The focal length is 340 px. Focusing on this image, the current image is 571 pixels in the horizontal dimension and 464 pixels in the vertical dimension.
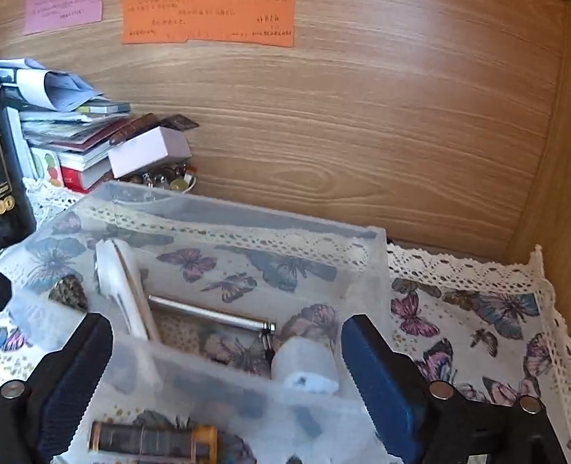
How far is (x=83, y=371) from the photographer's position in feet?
0.246

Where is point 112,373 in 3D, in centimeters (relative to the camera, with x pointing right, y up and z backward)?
(-10.8, -9.3, -18.8)

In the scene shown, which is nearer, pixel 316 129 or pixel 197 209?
pixel 197 209

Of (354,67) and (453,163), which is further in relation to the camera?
(453,163)

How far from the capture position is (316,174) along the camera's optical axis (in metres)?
0.398

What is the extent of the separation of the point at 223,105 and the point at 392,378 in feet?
1.168

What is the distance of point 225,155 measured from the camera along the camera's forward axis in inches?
15.82

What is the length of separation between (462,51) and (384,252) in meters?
0.243

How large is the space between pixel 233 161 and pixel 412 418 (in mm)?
371

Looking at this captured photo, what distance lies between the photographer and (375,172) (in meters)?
0.385

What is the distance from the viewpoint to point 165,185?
35.3 cm

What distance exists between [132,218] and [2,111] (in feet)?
0.620

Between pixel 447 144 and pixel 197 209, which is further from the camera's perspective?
pixel 447 144

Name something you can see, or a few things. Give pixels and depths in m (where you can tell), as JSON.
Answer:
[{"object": "small dark cylinder", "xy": [154, 442], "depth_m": 0.160}, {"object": "metal rod", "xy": [211, 313], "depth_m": 0.254}, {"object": "clear plastic box", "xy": [246, 397]}]

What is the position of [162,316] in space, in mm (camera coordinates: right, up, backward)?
(-97, -68, -256)

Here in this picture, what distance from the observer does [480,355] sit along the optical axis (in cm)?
25.0

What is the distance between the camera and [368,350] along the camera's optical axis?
9.5cm

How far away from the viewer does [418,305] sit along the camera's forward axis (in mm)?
305
